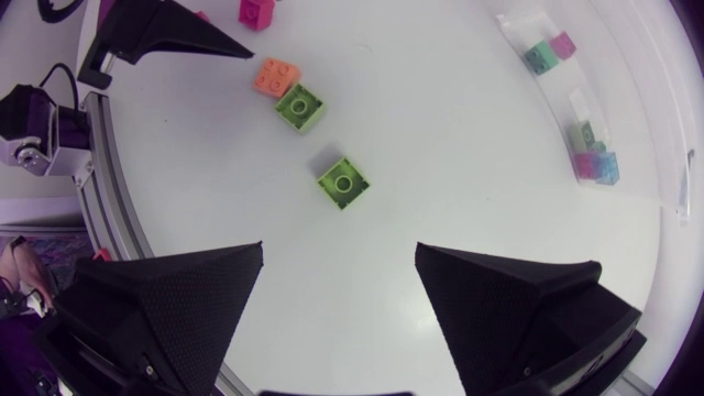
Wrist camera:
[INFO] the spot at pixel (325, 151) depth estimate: 217 millimetres
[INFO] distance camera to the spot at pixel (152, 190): 223 millimetres
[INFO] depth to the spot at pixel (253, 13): 197 millimetres
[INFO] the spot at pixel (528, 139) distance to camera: 210 millimetres
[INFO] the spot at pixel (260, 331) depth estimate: 221 millimetres
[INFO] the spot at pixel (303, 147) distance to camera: 217 millimetres
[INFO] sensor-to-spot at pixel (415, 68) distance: 214 millimetres
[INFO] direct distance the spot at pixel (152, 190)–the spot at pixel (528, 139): 417 millimetres
